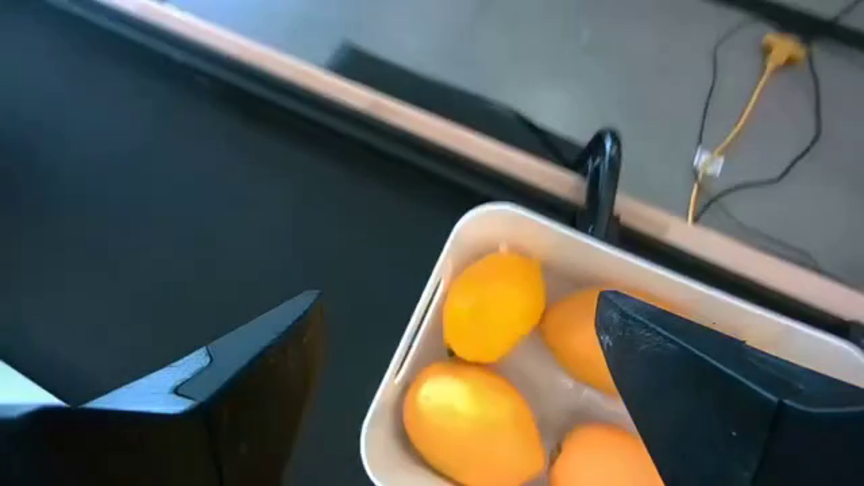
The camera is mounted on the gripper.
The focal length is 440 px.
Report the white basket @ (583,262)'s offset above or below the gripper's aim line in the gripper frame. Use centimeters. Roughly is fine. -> Shift 3 cm down.
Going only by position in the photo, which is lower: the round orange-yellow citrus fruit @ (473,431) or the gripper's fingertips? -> In the photo, the round orange-yellow citrus fruit @ (473,431) appears lower than the gripper's fingertips.
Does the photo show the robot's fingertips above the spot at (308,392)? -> Yes.
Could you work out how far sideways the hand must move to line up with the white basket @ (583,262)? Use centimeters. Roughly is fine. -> I'd say 7 cm right.
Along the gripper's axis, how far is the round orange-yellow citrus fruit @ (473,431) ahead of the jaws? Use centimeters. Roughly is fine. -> Something like 7 cm.
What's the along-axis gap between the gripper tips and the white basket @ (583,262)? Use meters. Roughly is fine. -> Roughly 0.12 m ahead of the tips.
